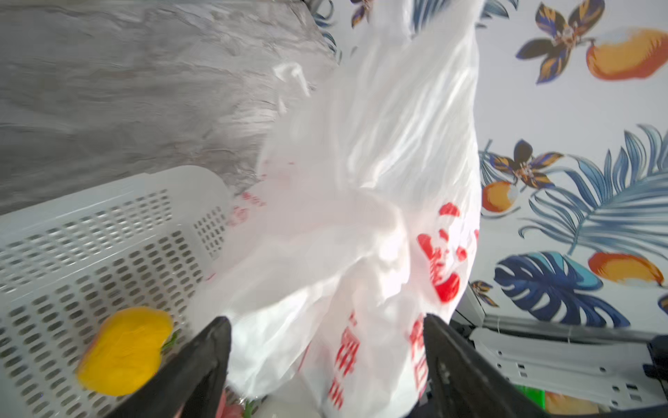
Input: Is the white perforated basket @ column 119, row 246 right of the gripper or left of it?
Output: Left
Input: Along the approach vector, what's the offset from the TCP to the white perforated basket @ column 119, row 246 (cm)? Roughly is fine.
Output: ~16 centimeters
